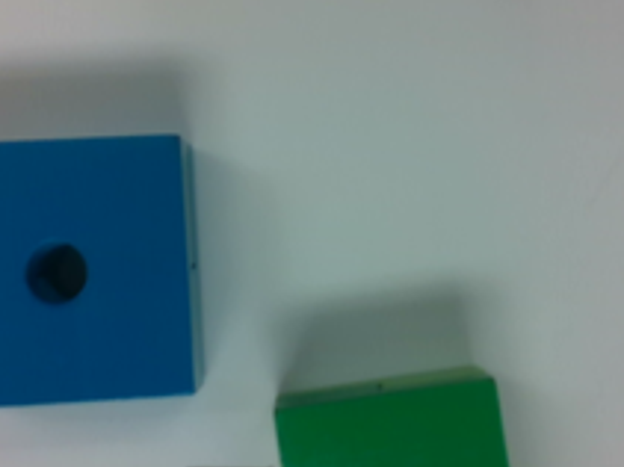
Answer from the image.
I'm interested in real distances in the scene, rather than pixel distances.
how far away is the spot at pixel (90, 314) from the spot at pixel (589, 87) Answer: 0.156m
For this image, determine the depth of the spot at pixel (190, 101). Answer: 0.268m
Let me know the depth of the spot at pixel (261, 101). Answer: 0.268m
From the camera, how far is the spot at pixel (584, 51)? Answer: 0.268m
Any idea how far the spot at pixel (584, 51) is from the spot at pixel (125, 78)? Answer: 0.135m
